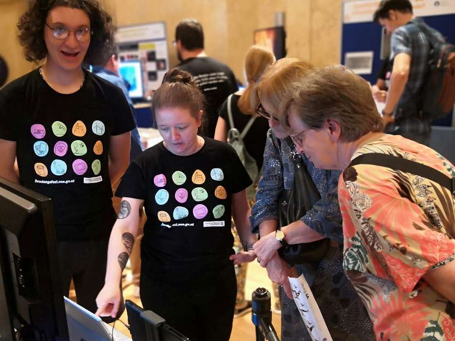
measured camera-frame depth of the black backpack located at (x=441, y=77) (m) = 3.90
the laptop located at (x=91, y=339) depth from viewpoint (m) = 1.78
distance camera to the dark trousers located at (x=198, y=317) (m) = 2.10
